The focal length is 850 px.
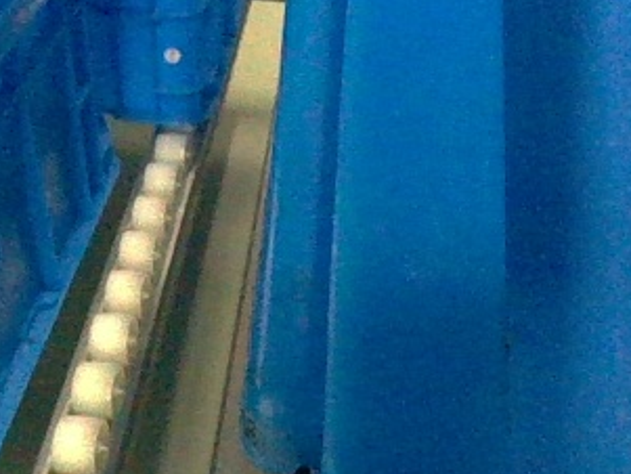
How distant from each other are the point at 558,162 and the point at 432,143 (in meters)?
0.206

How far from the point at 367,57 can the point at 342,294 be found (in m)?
0.024

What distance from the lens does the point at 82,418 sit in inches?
16.62

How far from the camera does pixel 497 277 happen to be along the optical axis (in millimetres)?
72

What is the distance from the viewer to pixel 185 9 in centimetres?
54.2

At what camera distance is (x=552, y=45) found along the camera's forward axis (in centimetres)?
28.5

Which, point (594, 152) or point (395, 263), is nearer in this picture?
point (395, 263)

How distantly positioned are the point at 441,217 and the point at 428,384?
0.58 inches

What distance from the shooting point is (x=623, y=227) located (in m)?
0.255

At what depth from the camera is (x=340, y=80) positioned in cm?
8.1

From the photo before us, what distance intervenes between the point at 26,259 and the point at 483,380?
37.7 centimetres

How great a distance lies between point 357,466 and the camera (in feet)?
0.221

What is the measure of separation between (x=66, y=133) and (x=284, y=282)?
392 mm

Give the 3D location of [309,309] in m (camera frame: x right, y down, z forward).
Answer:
(-0.001, 0.008, 0.089)

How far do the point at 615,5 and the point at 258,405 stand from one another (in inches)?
9.58

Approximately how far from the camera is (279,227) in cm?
9.3

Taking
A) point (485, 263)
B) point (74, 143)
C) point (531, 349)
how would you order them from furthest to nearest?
point (74, 143)
point (531, 349)
point (485, 263)

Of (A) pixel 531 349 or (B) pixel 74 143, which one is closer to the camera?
(A) pixel 531 349

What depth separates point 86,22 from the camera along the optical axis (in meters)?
0.492

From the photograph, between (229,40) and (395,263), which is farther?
(229,40)

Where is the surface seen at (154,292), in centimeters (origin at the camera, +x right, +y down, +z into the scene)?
(-9.7, 3.4, 50.8)

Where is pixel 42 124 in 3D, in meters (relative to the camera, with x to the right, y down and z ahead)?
(-0.135, -0.055, 0.423)

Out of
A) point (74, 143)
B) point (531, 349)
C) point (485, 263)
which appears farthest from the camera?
point (74, 143)
